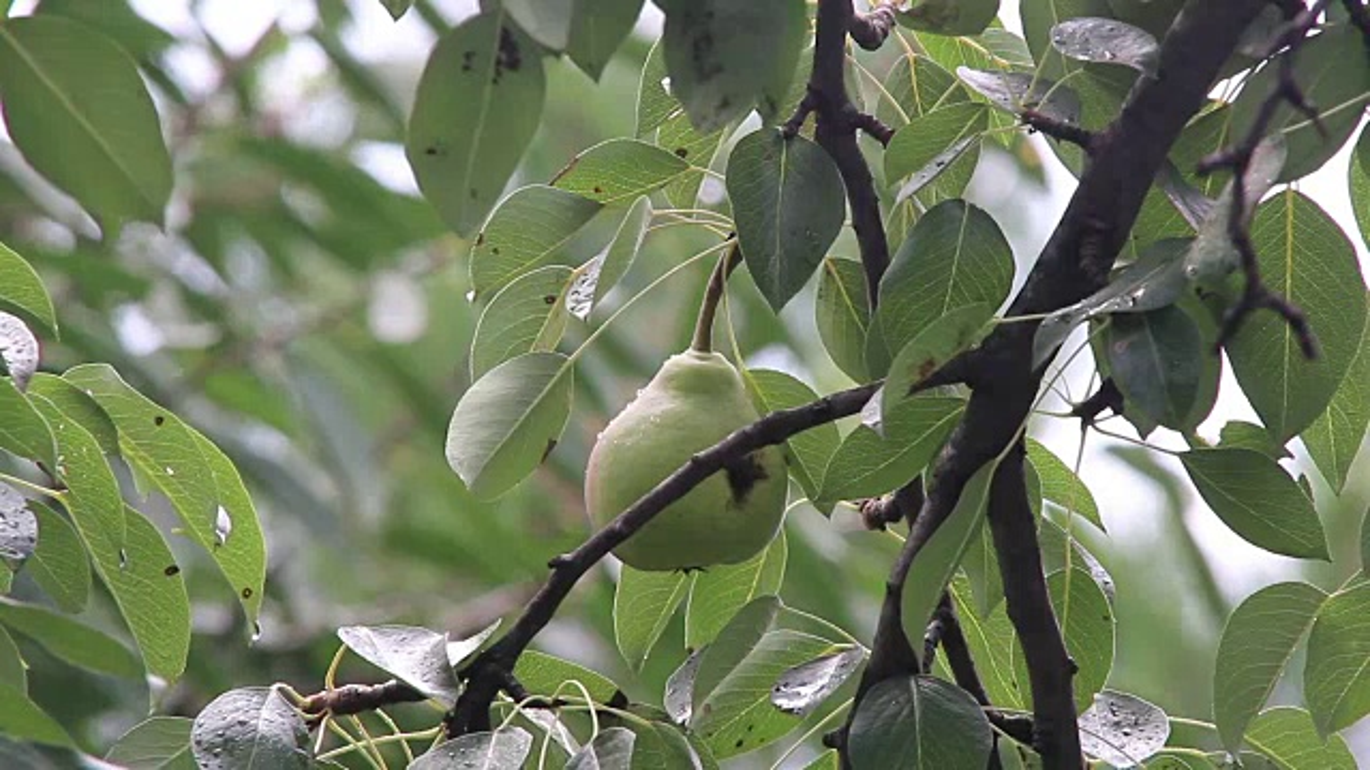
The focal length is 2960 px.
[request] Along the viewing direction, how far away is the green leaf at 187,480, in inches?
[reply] The camera is 41.6 in from the green leaf at 187,480.
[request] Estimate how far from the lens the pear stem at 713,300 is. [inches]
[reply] Its depth is about 42.4 in.
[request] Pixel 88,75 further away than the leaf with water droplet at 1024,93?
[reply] No
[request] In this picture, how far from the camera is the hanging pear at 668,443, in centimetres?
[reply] Looks like 101.6 cm.
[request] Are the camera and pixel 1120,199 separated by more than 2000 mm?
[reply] No
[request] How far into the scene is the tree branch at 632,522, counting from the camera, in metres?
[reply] 0.951 m, roughly.
